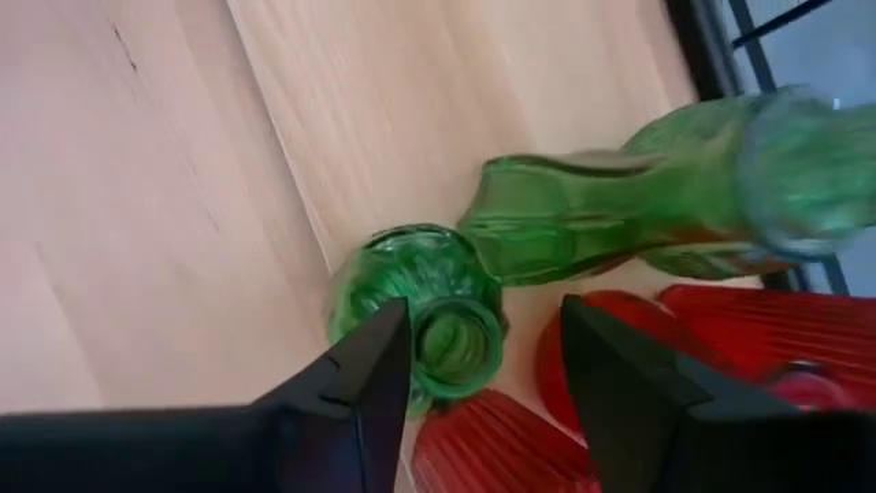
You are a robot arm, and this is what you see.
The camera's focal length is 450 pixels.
is the tall green vase seen at (x=643, y=206) on the gripper's right side
1: No
2: Yes
Answer: 2: Yes
How far does the hand need to go straight ahead to be even with the tall green vase seen at (x=643, y=206)?
1: 2.4 inches
2: 1.4 inches
3: 0.5 inches
4: 0.8 inches
Answer: 2: 1.4 inches
Where is the tall green vase seen at (x=643, y=206) vertically relative to where my hand is pointing, in the wrist camera image?
1: 0.8 inches up
2: 0.8 inches down
Answer: 1: 0.8 inches up
